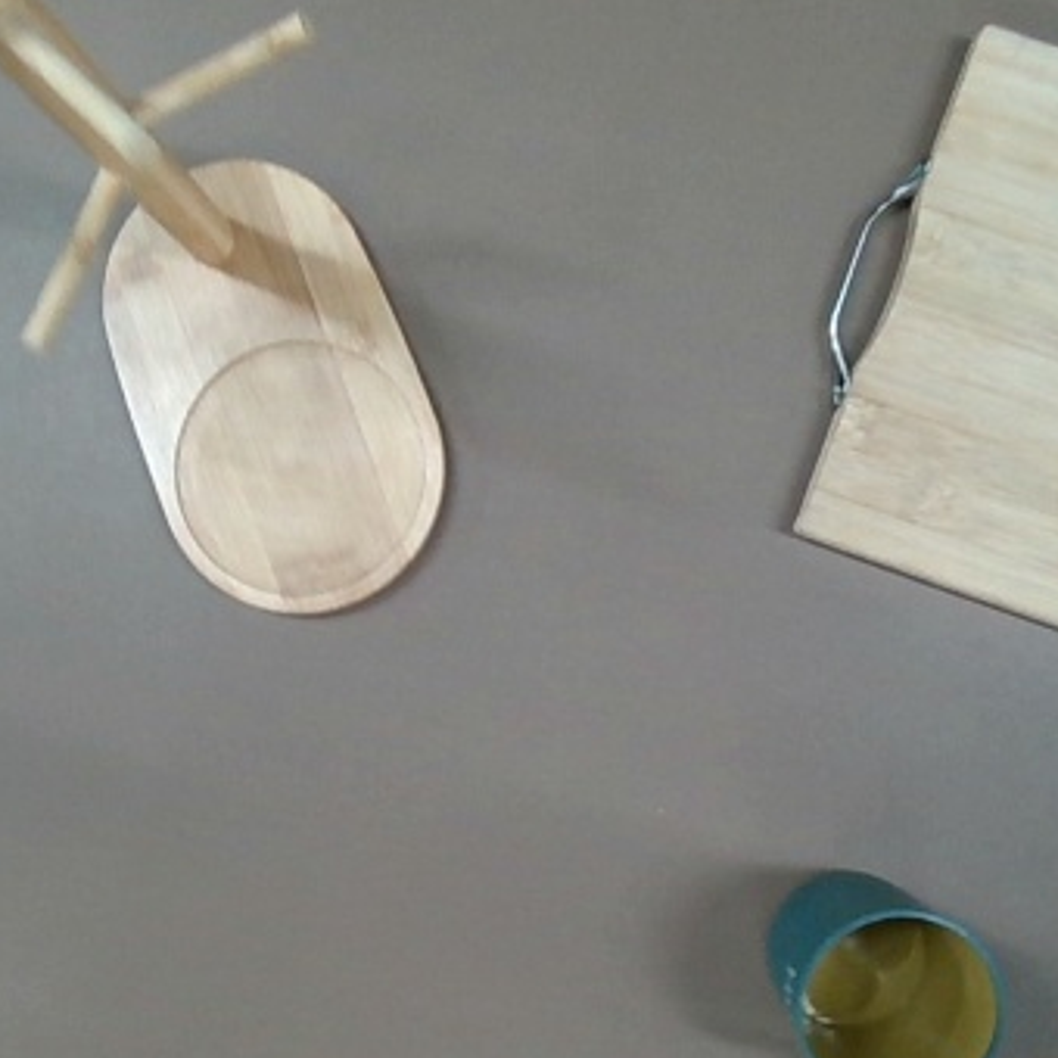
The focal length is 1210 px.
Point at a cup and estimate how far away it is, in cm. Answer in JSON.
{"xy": [888, 1006], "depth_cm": 55.2}
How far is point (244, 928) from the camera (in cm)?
59.1
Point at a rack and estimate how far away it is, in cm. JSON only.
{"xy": [275, 387], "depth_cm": 56.8}
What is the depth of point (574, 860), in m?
0.578
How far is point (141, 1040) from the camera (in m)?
0.597
